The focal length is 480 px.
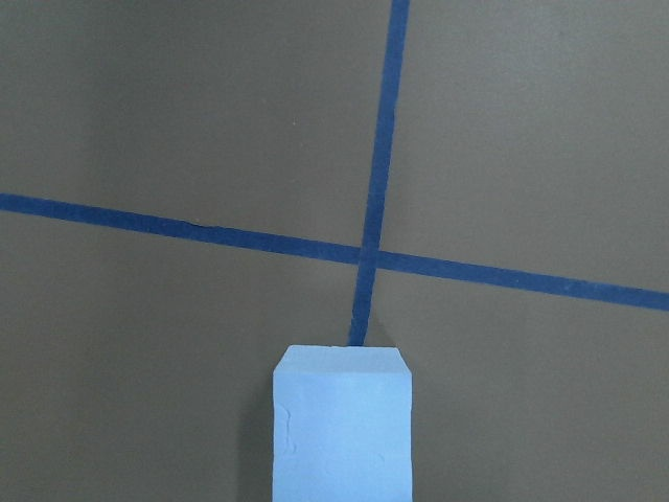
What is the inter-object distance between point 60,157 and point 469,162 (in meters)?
0.23

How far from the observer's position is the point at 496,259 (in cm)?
26.6

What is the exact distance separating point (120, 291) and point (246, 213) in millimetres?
84

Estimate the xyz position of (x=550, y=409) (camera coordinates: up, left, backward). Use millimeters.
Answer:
(-88, -118, -264)

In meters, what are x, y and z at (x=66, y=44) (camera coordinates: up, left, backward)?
(0.118, 0.154, -0.277)

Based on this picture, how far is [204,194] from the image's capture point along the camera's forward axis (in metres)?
0.27

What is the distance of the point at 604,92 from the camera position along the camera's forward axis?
266 mm

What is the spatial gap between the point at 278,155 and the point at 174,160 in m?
0.06

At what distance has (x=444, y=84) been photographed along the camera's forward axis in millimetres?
269

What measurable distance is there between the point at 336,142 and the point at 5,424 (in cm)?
24.7

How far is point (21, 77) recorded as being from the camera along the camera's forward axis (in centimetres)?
27.7

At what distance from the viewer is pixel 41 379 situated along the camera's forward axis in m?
0.27

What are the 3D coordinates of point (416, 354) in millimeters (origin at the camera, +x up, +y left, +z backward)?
(-58, -45, -267)

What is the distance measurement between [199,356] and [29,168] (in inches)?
5.71

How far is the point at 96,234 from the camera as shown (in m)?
0.27

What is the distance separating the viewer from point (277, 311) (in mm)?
270

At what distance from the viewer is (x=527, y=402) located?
265 millimetres

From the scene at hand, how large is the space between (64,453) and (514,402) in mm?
254
